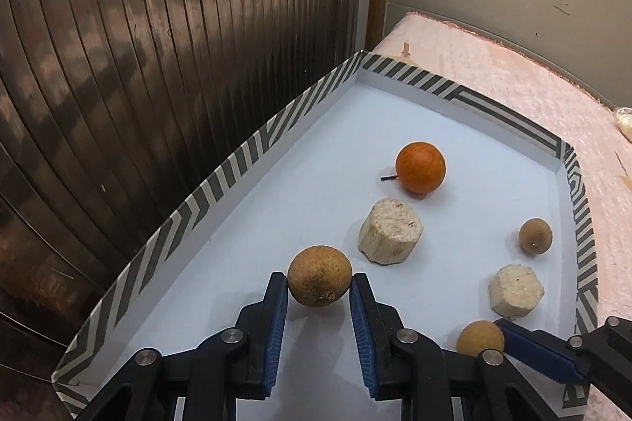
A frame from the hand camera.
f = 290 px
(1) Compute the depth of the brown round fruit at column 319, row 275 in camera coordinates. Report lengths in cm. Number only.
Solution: 11.2
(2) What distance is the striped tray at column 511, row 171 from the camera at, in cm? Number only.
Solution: 20.1
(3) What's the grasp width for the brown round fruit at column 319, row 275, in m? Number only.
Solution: 0.026
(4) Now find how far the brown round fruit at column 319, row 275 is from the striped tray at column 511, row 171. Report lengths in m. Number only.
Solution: 0.196
